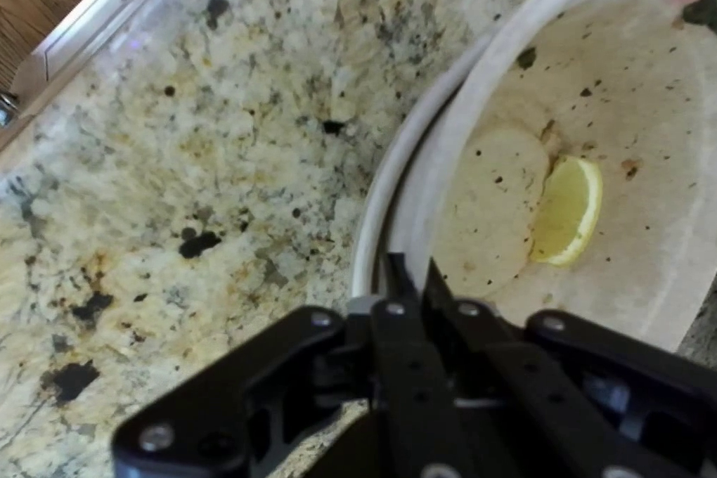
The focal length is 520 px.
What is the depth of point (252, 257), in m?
0.234
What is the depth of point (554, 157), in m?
0.247
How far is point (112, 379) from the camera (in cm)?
22.7
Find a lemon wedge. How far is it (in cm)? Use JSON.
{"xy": [568, 211], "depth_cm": 24.8}
